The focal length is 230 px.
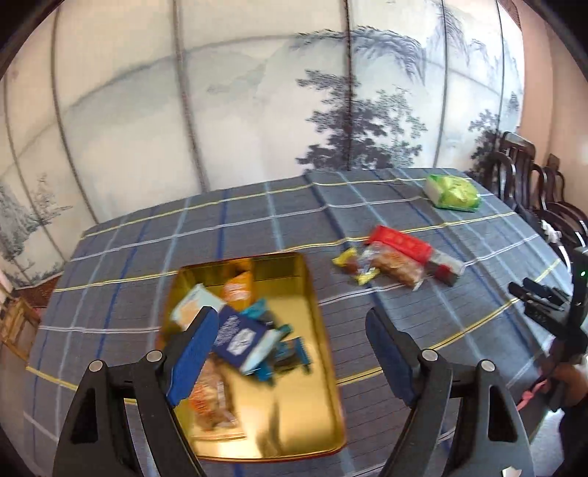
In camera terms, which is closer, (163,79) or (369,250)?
(369,250)

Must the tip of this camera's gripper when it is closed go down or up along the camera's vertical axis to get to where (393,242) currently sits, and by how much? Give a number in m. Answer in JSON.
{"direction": "up", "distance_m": 0.047}

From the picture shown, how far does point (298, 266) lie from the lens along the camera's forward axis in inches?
11.96

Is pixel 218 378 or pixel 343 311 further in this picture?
pixel 343 311

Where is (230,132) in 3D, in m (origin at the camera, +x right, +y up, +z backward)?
(-0.189, 0.354, -0.601)

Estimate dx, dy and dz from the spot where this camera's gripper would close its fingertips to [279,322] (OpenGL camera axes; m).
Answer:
(-0.016, -0.056, -0.141)

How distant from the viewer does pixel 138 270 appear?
352 mm

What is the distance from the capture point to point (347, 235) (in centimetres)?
38.8

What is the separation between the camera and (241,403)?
0.639ft

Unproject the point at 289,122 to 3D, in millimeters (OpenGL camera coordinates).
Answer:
(-11, 390, -612)

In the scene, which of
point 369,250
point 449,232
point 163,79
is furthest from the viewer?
point 163,79

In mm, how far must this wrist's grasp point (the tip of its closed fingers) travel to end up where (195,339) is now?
63

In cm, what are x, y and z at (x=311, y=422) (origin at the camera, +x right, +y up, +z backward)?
(1.9, -17.3, -17.8)

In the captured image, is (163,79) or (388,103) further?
(388,103)

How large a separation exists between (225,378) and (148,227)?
0.418m

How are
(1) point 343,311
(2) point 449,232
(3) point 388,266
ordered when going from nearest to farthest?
(1) point 343,311, (3) point 388,266, (2) point 449,232

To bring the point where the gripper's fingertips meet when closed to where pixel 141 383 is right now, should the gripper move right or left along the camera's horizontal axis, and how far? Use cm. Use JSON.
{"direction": "left", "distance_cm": 4.9}

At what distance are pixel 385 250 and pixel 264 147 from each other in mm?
513

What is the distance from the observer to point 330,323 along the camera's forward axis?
0.874ft

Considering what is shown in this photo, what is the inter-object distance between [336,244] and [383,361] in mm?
304

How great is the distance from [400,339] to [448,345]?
22.9 centimetres

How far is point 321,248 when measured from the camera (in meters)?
0.368

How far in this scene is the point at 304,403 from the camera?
7.64 inches

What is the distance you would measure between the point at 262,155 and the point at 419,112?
2.097ft

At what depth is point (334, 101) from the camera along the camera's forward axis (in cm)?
58.3

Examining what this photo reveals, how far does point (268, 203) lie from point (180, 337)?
1.423 ft

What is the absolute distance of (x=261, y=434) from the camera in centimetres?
16.8
